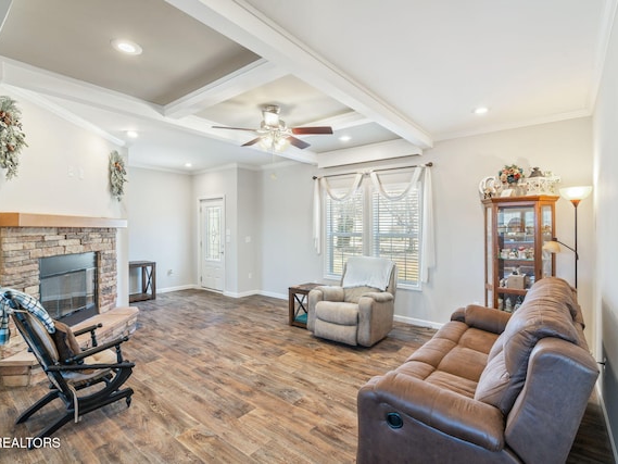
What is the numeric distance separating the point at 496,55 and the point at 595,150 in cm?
163

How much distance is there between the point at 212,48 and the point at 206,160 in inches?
153

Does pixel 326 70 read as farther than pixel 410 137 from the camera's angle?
No

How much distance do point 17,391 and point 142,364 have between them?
0.98 meters

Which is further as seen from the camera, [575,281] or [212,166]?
[212,166]

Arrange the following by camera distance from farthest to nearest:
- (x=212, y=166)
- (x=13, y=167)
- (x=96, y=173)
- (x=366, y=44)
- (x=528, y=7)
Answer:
(x=212, y=166)
(x=96, y=173)
(x=13, y=167)
(x=366, y=44)
(x=528, y=7)

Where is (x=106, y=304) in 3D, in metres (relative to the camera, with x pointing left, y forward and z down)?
(2.82, 4.46, 1.01)

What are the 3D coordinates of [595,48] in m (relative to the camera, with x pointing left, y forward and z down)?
(-2.07, 2.30, -1.32)

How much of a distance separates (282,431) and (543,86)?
145 inches

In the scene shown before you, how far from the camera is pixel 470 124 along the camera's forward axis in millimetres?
3951

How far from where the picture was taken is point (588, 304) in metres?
3.52

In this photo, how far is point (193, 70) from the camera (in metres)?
2.82

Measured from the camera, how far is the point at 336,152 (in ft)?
17.9

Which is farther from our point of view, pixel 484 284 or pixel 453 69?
pixel 484 284

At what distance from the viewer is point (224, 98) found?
308 centimetres

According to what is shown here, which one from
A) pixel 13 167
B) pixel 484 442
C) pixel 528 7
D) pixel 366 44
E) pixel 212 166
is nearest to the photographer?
pixel 484 442

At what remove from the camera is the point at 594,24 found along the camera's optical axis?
2055 mm

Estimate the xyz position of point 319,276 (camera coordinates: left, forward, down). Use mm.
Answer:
(-202, 5926, 825)

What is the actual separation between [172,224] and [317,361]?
5.15 metres

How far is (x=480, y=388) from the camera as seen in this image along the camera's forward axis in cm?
162

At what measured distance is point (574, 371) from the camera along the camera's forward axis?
1181mm

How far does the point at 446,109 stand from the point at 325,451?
11.1 feet

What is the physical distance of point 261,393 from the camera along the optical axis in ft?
9.13
